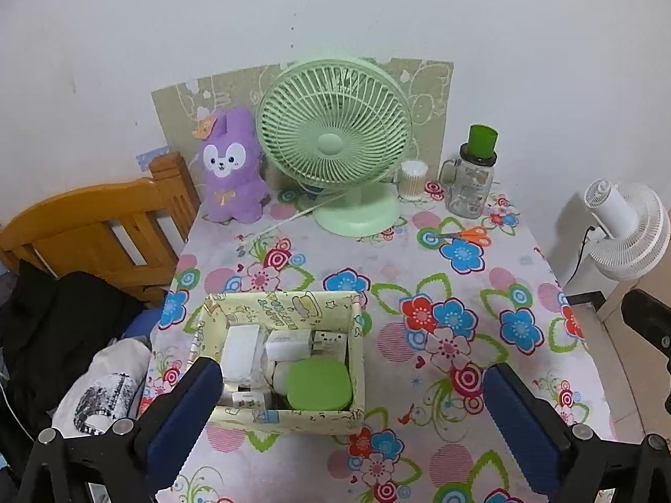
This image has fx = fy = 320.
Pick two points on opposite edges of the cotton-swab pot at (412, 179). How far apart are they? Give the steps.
Real size ≈ 8.7 cm
Opposite edges: (409, 200), (415, 159)
Size in pixels = √((415 - 409)² + (200 - 159)²) = 41 px
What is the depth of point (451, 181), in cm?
57.8
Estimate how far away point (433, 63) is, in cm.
49.1
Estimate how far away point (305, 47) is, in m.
0.455
